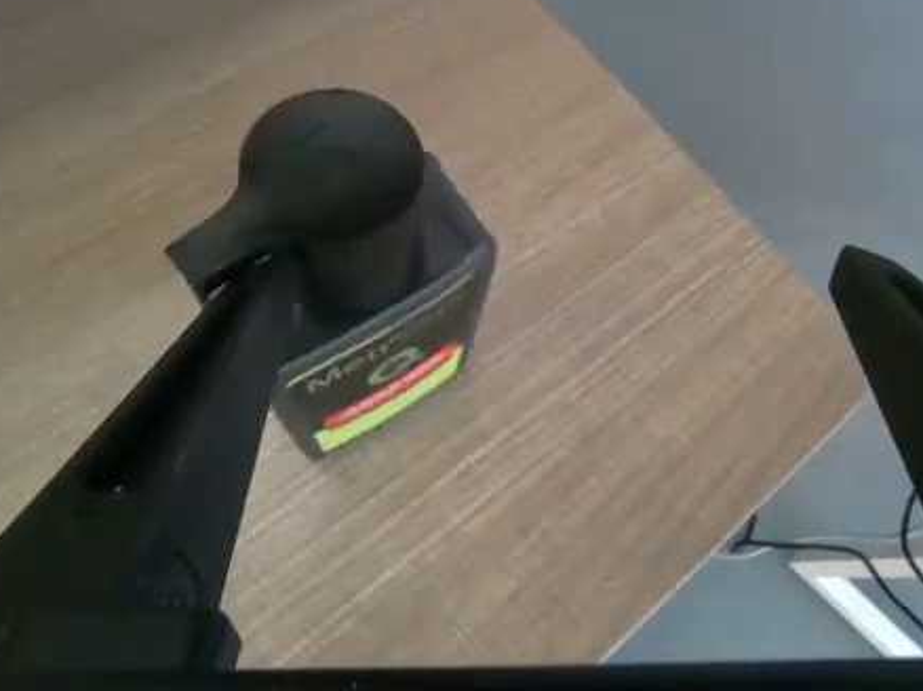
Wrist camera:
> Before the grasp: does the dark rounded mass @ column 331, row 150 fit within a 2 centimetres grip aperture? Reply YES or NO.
NO
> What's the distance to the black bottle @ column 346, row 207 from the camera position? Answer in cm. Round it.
11 centimetres
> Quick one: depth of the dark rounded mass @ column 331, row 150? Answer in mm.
115 millimetres
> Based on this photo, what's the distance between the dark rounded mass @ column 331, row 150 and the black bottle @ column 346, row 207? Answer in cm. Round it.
1 centimetre
